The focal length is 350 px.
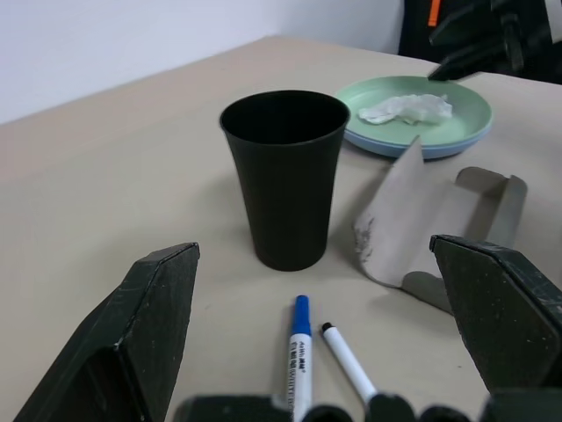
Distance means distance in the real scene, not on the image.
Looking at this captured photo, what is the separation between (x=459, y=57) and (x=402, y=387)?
1.044ft

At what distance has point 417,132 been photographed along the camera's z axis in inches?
16.66

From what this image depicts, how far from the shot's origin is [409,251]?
0.269 m

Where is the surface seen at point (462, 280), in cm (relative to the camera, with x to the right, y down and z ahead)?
(4.6, 1.7, 8.8)

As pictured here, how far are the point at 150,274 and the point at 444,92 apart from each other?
1.636 feet

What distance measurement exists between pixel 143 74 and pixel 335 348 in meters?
0.631

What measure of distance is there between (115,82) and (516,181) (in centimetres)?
62.8

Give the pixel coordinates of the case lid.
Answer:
[400, 211]

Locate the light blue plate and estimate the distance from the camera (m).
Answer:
(385,147), 0.372 m

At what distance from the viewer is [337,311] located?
0.768ft

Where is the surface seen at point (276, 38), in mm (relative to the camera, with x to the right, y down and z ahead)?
(-12, -425, 838)

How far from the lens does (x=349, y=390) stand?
0.191m

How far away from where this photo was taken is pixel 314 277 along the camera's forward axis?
0.260 meters

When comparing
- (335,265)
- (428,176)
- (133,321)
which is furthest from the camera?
(428,176)

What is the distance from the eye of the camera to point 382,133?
16.67 inches

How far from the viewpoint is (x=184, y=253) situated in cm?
9.2

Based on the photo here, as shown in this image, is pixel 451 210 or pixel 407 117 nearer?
pixel 451 210

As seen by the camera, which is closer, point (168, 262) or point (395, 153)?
point (168, 262)

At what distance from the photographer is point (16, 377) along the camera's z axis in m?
0.213
